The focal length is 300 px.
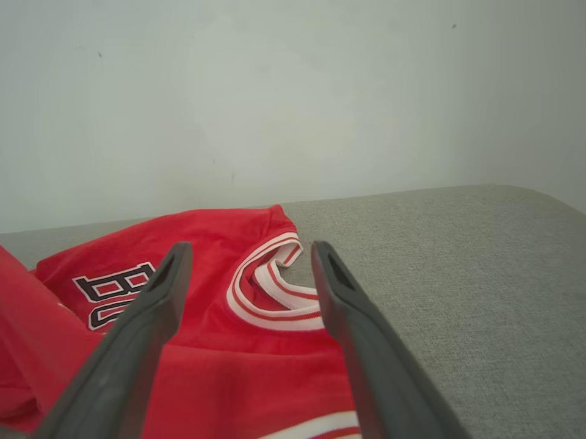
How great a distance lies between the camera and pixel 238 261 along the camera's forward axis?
250 mm

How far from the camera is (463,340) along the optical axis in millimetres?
202

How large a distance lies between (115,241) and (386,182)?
447mm

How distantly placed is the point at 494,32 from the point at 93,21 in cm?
59.7

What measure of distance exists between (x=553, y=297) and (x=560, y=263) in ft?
0.164

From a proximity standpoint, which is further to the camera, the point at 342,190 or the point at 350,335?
the point at 342,190

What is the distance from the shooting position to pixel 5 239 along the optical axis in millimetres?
403

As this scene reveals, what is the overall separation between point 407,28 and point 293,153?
0.244 metres

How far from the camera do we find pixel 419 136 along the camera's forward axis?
1.678 ft

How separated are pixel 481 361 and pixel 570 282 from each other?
11.8 cm

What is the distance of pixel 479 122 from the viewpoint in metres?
0.500

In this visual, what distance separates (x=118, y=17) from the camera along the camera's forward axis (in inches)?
16.62

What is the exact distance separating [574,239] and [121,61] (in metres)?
0.621

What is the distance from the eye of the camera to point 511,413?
0.161 m

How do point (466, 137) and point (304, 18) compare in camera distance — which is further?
point (466, 137)

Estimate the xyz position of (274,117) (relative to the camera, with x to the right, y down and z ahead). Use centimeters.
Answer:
(-3.1, -16.9, 49.6)

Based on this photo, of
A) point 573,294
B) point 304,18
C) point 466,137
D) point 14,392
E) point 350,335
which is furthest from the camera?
point 466,137

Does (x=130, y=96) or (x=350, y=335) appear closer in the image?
(x=350, y=335)

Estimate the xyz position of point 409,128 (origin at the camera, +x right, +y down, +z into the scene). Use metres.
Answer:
(0.187, -0.147, 0.505)

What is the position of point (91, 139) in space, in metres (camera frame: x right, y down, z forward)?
(-0.366, -0.146, 0.505)

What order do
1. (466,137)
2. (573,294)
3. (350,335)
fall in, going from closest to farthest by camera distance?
(350,335) < (573,294) < (466,137)

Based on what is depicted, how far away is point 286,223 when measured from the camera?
0.934 feet

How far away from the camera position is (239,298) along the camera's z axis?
0.696ft
